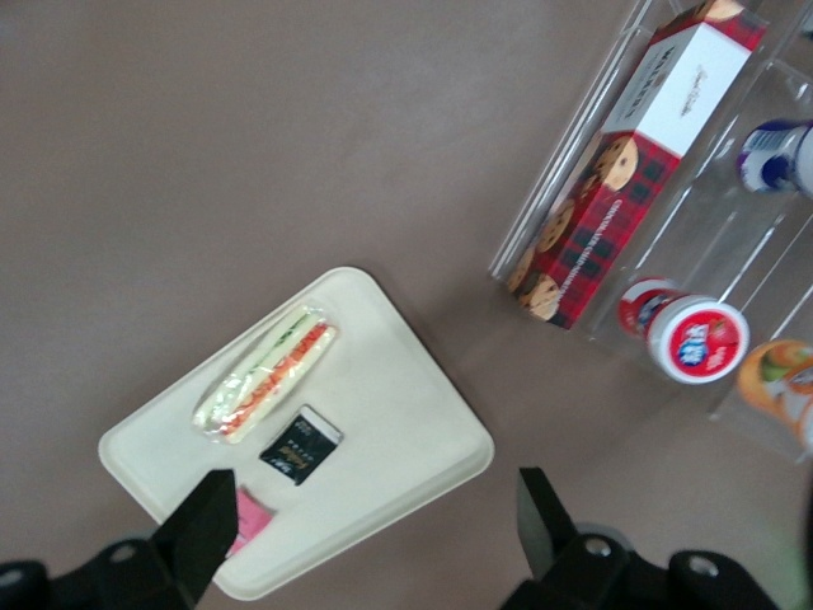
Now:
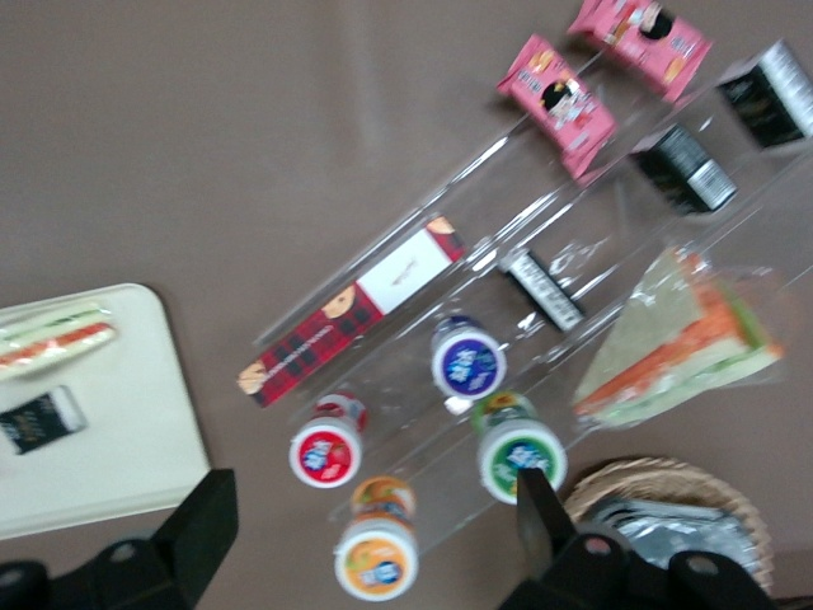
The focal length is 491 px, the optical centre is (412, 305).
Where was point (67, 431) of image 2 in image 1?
[333, 445]
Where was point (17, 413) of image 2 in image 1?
[280, 446]
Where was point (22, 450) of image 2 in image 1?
[297, 480]
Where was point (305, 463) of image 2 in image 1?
[682, 360]
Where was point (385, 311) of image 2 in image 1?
[681, 154]
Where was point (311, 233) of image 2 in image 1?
[505, 126]
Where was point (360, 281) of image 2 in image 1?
[638, 129]
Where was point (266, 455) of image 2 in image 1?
[540, 394]
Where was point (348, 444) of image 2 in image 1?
[729, 316]
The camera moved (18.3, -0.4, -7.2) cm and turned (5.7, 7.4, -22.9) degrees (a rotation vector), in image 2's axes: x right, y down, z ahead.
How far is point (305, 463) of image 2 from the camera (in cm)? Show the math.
In image 1: (682, 360)
Lens distortion: small
With the camera's turn undone = (682, 360) rotated by (-5.7, -7.4, 22.9) degrees = (562, 491)
Parallax in x = 562 − 305 = 257 px
Pixels from centre = 562 − 412 = 150 px
Depth = (focal length × move right − pixels from centre × move ahead) ÷ parallax = (491 × 18.3 − 150 × (-7.2)) ÷ 257 = (8985.3 − (-1080)) ÷ 257 = 10065.3 ÷ 257 = 39.2 cm
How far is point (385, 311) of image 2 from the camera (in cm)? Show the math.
In image 1: (681, 154)
Lens distortion: small
With the camera's turn undone = (681, 154) rotated by (-5.7, -7.4, 22.9) degrees = (626, 307)
Parallax in x = 626 − 385 = 241 px
Pixels from centre = 626 − 412 = 214 px
Depth = (focal length × move right − pixels from centre × move ahead) ÷ parallax = (491 × 18.3 − 214 × (-7.2)) ÷ 241 = (8985.3 − (-1540.8)) ÷ 241 = 10526.1 ÷ 241 = 43.7 cm
